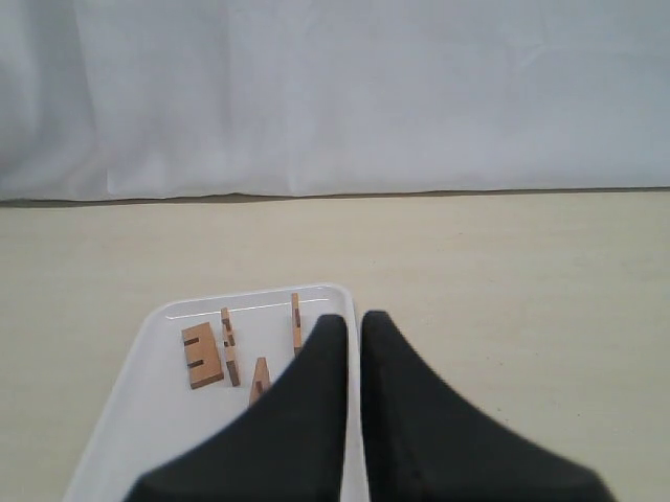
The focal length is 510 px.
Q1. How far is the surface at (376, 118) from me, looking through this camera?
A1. around 25.2 in

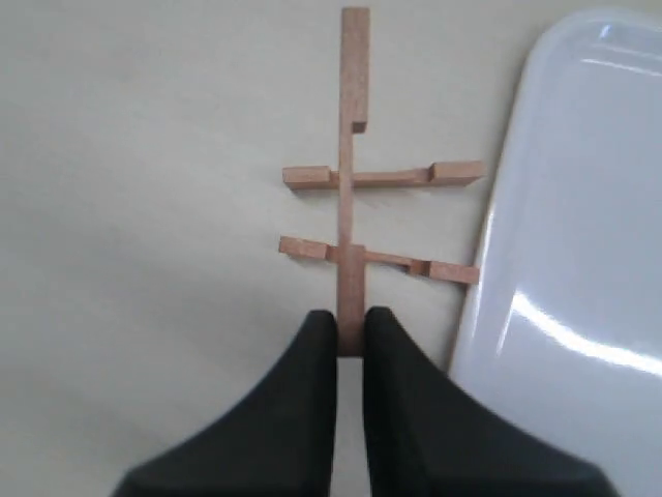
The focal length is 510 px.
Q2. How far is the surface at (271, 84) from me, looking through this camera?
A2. around 8.7 in

